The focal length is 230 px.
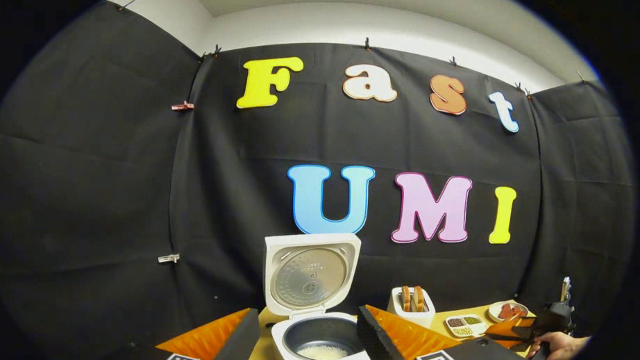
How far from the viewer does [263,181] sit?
0.86 m

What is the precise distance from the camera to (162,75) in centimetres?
68.0

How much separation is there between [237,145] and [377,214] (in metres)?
0.65

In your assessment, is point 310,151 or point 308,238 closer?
point 308,238

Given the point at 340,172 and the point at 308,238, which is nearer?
the point at 308,238

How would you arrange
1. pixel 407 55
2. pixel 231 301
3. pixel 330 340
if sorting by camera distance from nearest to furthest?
pixel 330 340 < pixel 231 301 < pixel 407 55

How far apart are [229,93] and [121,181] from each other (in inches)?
25.28

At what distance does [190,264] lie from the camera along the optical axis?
772 mm

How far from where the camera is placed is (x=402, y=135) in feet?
2.80

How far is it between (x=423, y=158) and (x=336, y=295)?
671 mm

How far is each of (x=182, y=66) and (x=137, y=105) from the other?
1.252ft

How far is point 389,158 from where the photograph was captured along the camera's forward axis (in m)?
0.84

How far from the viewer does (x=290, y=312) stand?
1.536 feet

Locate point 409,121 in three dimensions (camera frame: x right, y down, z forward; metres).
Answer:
(0.380, -0.290, 0.859)

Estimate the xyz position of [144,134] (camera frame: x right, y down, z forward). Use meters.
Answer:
(-0.650, -0.226, 0.633)

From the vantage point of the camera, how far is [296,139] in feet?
2.85

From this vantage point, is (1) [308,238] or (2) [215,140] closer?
(1) [308,238]

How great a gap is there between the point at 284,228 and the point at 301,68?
0.81 meters

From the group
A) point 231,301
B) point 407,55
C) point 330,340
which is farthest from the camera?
point 407,55

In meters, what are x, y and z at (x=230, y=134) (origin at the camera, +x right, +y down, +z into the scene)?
(-0.373, -0.230, 0.878)

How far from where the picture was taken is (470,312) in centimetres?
60.7

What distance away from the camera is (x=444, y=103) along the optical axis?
0.86 metres

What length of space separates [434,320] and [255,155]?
3.399 feet
